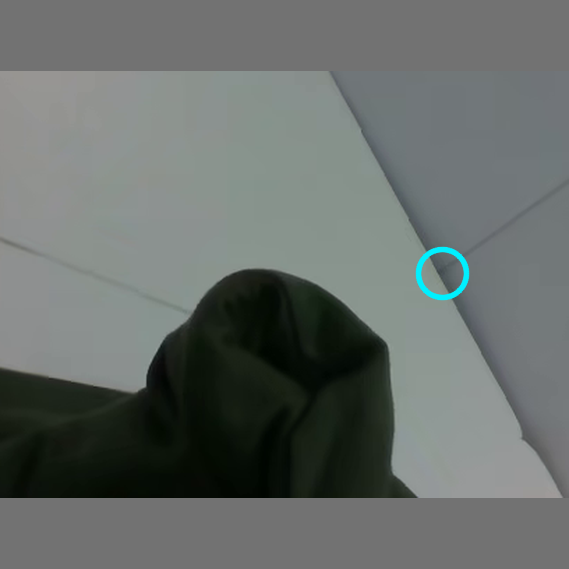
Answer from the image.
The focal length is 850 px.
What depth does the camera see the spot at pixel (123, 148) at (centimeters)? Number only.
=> 48.6
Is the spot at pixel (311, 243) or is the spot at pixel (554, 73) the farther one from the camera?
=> spot at pixel (554, 73)
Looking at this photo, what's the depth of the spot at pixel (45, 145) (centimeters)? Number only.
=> 41.8
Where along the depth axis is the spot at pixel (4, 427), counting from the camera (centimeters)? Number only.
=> 27.8
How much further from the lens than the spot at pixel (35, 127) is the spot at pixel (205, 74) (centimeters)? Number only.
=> 26.0
